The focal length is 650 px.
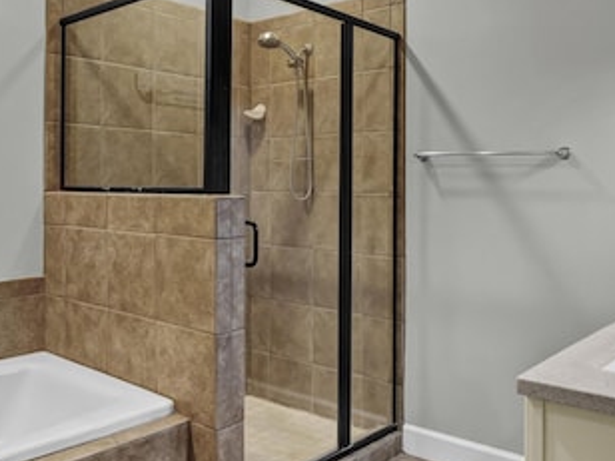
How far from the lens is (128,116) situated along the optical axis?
8.70 ft

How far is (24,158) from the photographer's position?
2.52m

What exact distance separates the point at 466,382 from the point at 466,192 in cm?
82

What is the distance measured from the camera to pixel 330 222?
2.99 meters

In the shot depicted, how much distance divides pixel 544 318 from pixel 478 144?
752 mm

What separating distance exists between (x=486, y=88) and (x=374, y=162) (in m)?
0.57

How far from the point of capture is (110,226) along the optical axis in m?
2.35

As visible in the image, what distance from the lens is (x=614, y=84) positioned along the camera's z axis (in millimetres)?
2530

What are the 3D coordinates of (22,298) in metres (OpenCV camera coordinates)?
(-1.16, 0.28, 2.54)

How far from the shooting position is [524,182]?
275 centimetres

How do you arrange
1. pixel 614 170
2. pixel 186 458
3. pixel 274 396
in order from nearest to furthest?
pixel 186 458, pixel 614 170, pixel 274 396

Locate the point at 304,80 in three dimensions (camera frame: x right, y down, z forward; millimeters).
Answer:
(-22, -703, 3021)

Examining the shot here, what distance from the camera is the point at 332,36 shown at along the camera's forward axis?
2.89m

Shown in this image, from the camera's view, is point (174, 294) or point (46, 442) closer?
point (46, 442)

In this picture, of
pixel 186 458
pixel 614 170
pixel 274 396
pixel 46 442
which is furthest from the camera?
pixel 274 396

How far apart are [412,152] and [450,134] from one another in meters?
0.19

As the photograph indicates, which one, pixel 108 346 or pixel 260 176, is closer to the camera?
pixel 108 346

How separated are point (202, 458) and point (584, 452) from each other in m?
1.17

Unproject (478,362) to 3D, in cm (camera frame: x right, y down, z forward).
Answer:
(71, 56, 292)

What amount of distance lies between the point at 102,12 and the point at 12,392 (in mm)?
1533

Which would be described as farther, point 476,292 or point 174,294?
point 476,292

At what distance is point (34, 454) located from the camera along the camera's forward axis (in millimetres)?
1704

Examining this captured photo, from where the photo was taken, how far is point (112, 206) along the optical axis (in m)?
2.34
